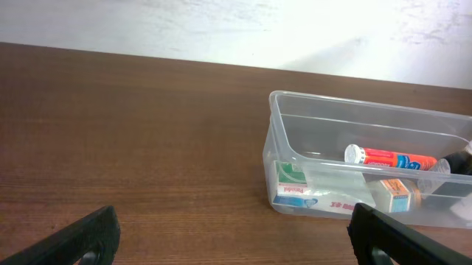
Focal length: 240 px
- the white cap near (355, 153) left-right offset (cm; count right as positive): 17.5
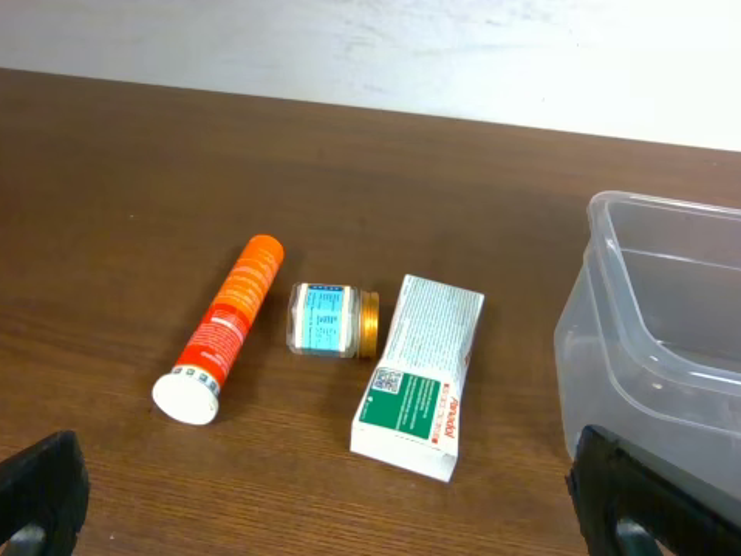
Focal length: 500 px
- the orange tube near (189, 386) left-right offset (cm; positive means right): -7.2
